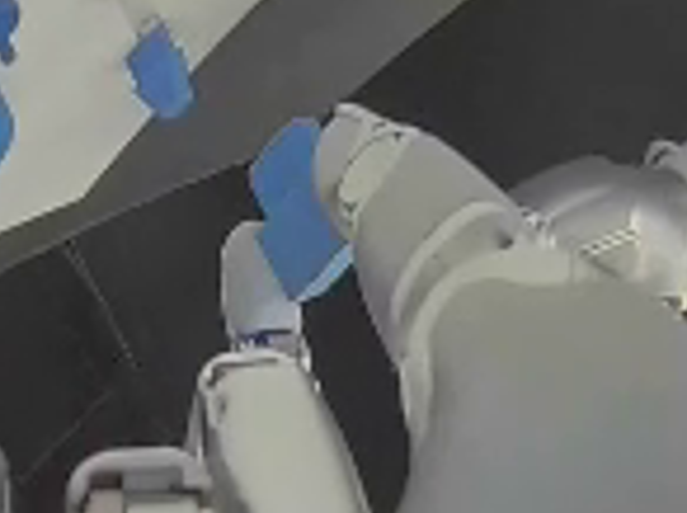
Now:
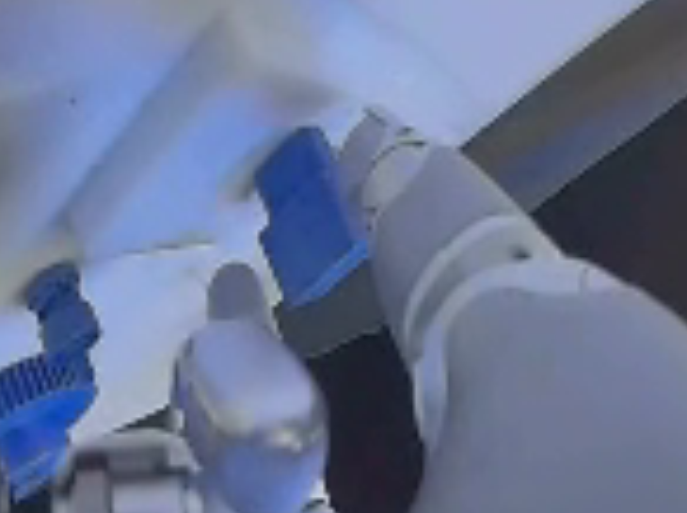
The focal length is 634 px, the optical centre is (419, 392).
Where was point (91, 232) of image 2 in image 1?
out of view
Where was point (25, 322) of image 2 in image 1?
out of view
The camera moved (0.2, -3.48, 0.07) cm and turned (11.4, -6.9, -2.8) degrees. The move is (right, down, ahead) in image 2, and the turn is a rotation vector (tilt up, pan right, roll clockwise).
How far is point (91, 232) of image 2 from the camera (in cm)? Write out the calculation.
Same point in image 1: out of view, so can't triangulate
Depth by eye ≈ 11.3 cm
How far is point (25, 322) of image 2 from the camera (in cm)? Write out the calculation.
Same point in image 1: out of view, so can't triangulate
Depth by eye ≈ 13.9 cm
